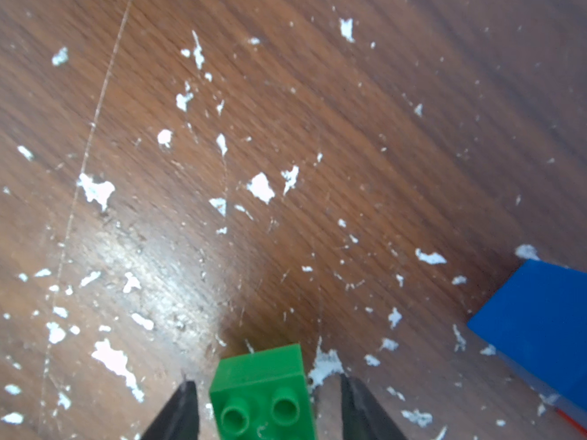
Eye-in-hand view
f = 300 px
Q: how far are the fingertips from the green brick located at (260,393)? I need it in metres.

0.008 metres.

